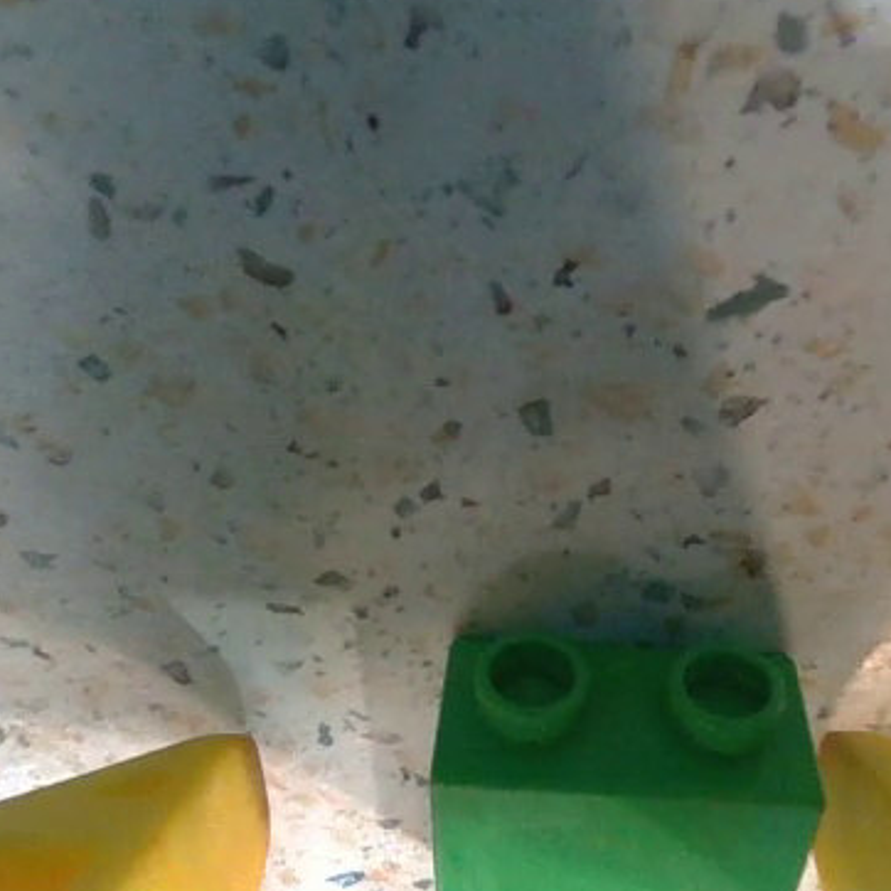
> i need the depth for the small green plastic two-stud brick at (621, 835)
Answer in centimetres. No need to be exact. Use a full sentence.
Relative to the camera, the small green plastic two-stud brick at (621, 835) sits at a depth of 8 cm.
